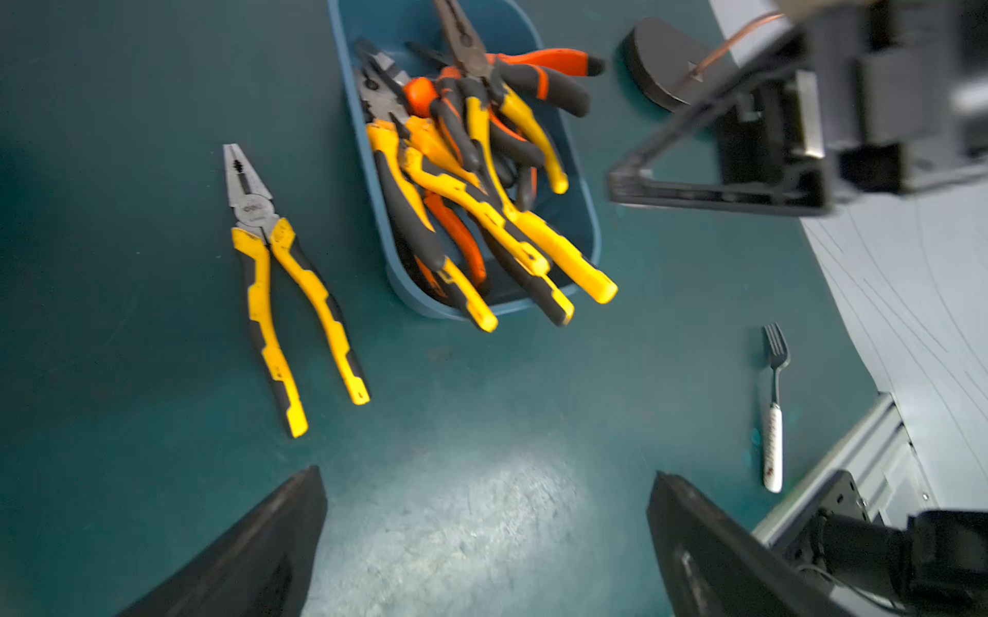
To aim the arm at the piled pliers at (469, 176), jog it 12 millimetres to the left and 53 millimetres up.
For the fingertips to be even with the loose pliers at (253, 211), the arm must advance 155 millimetres.
Counting only the direction the gripper points, the piled pliers at (469, 176) is ahead of the jaw tips by 171 millimetres.
Laterally, the loose pliers at (253, 211) lies away from the gripper tips by 147 millimetres to the left.
To bring the jaws onto the loose pliers at (253, 211) vertically in the wrist view, the gripper should travel 35 millimetres up.
